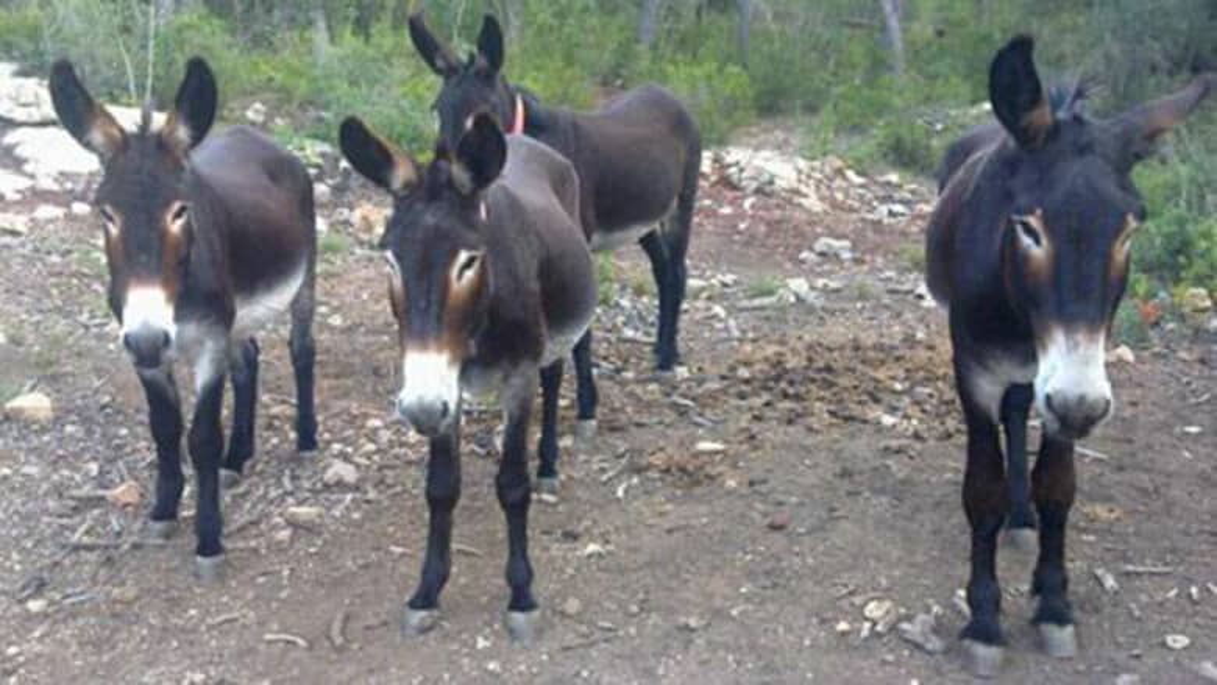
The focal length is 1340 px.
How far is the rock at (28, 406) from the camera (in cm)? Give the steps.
Endpoints: (3, 407), (54, 407)
Real span ≈ 25.1 cm
Span in pixels = 54 - 3 = 51 px
Depth = focal length × real span / span in pixels = 1340 × 25.1 / 51 = 659.5 cm
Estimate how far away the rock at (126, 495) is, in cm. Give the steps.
Endpoints: (106, 495), (142, 495)
Real span ≈ 15.8 cm
Span in pixels = 142 - 106 = 36 px
Depth = focal length × real span / span in pixels = 1340 × 15.8 / 36 = 588.1 cm
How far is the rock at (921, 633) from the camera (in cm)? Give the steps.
Endpoints: (919, 612), (939, 653)
Real span ≈ 16.4 cm
Span in pixels = √((939 - 919)² + (653 - 612)²) = 46 px
Depth = focal length × real span / span in pixels = 1340 × 16.4 / 46 = 477.7 cm
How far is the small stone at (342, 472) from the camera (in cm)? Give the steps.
Endpoints: (322, 475), (359, 475)
Real span ≈ 17.0 cm
Span in pixels = 359 - 322 = 37 px
Depth = focal length × real span / span in pixels = 1340 × 17.0 / 37 = 615.7 cm
